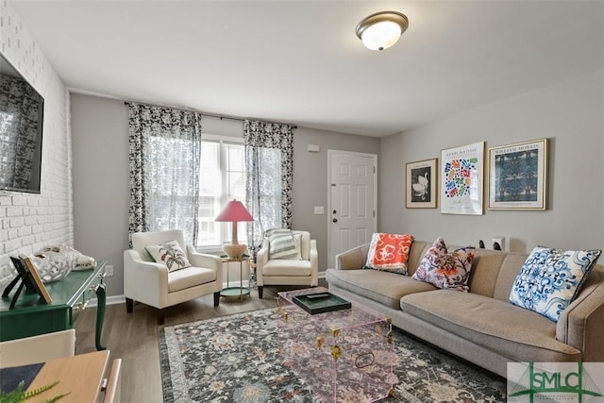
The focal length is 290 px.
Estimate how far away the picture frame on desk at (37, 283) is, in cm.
150.7
